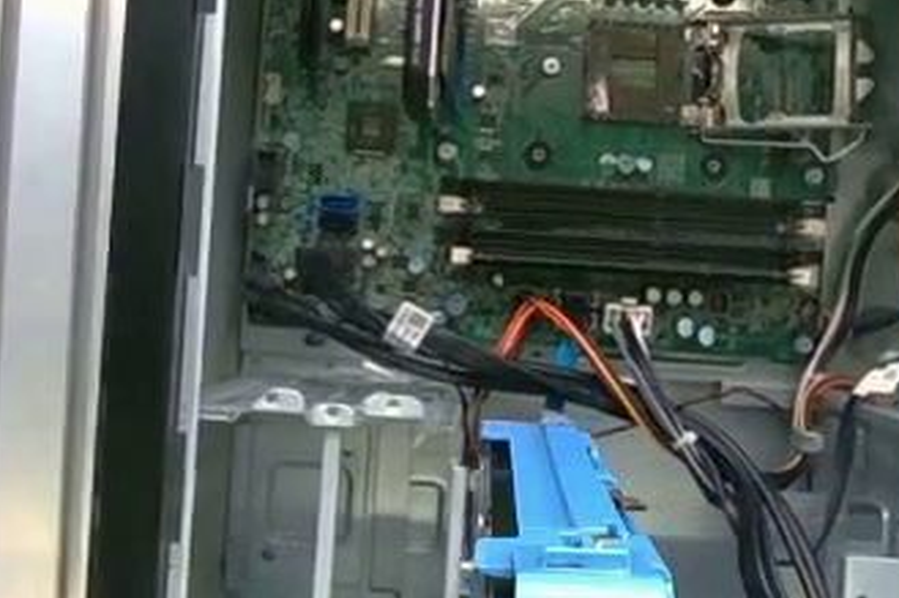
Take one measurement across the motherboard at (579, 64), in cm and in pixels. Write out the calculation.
Physical size ≈ 24.6 cm
Endpoints: (265, 36), (855, 90)
Apparent size = √((855 - 265)² + (90 - 36)²) = 592 px
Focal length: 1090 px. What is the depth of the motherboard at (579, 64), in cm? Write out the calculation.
Depth = focal length × physical size / apparent size = 1090 × 24.6 / 592 = 45.3 cm
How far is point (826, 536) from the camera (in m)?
0.39
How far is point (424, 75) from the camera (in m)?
0.39
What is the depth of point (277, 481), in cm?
47.0
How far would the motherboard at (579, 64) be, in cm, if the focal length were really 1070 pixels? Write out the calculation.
Depth = focal length × physical size / apparent size = 1070 × 24.6 / 592 = 44.5 cm
